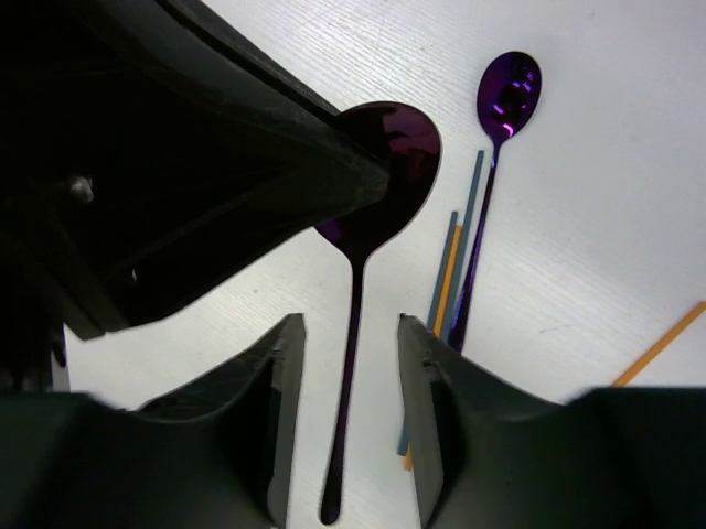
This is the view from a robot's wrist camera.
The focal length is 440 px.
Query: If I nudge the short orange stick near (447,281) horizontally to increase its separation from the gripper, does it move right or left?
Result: right
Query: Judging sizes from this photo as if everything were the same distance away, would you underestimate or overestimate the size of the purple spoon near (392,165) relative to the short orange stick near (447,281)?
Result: overestimate
